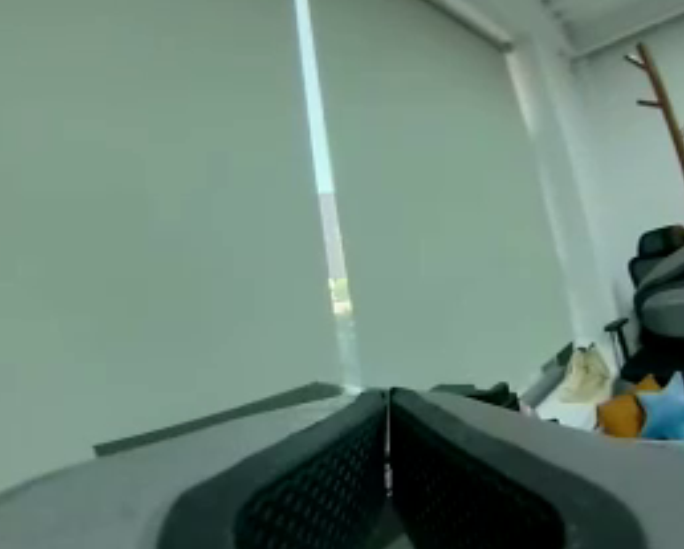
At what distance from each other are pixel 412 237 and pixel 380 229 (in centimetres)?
15.7

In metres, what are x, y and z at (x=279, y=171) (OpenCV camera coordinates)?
(-0.169, -0.271, 1.038)

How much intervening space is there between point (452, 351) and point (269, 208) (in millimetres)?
853

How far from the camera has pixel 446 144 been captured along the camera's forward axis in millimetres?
1594

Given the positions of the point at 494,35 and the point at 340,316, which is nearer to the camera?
the point at 340,316

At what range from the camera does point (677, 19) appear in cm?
196.8

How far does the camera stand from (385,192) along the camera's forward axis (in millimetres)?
1304

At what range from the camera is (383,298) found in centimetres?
123.8

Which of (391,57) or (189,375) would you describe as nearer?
(189,375)

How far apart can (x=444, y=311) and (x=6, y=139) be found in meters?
1.347

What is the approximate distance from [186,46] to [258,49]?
0.222 metres

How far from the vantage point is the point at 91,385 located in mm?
713

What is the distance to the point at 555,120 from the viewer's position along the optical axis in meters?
2.132

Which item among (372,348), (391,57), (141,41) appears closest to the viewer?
(141,41)

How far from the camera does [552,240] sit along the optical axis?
7.340ft

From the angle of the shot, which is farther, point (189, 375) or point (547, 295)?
point (547, 295)

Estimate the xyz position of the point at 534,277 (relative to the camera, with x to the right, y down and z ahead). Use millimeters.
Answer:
(994, 38, 1969)

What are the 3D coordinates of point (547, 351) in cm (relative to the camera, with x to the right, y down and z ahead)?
(105.4, 43.1, 196.3)

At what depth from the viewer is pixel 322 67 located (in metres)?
1.168

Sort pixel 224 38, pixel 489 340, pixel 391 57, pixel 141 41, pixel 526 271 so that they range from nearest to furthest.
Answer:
pixel 141 41 < pixel 224 38 < pixel 391 57 < pixel 489 340 < pixel 526 271

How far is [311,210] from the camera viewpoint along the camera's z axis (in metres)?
1.095

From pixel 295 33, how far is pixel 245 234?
2.219ft

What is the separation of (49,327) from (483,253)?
1.533m
